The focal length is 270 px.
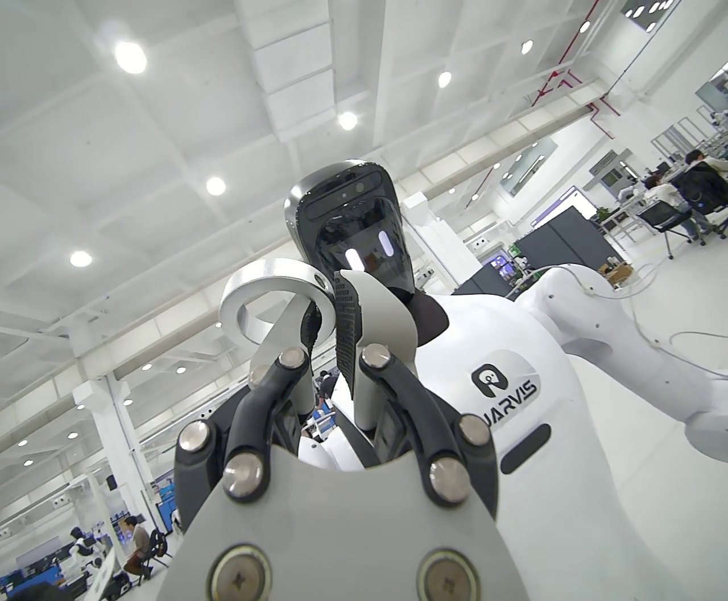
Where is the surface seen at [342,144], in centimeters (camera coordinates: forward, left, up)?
(410.5, 13.4, 221.4)

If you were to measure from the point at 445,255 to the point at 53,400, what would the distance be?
6961 mm

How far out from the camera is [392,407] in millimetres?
76

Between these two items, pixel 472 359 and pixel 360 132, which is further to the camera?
pixel 360 132

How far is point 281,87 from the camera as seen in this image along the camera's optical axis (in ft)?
9.899

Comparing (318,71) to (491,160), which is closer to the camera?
(318,71)

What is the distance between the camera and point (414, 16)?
9.979 feet

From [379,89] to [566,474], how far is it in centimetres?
433.3

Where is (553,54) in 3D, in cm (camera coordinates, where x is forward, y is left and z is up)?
(441.0, -367.5, 424.2)

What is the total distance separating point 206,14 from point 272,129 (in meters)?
1.286

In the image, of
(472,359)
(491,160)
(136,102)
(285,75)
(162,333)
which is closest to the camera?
(472,359)

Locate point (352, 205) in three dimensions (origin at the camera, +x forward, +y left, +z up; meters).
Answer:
(0.352, -0.002, 0.109)

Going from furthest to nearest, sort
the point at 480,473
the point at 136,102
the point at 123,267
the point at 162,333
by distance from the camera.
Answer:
the point at 162,333, the point at 123,267, the point at 136,102, the point at 480,473

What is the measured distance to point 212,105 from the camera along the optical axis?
9.537 ft

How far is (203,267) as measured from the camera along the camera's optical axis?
462.5 cm

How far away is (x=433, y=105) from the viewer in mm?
4266

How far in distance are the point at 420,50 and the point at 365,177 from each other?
4.429 meters

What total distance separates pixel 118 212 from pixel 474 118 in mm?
5839

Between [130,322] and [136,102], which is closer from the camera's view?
[136,102]

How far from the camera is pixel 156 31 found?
7.138ft

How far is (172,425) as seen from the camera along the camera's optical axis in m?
5.453

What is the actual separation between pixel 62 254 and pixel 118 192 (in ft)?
3.806

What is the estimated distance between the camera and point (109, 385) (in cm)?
461.4
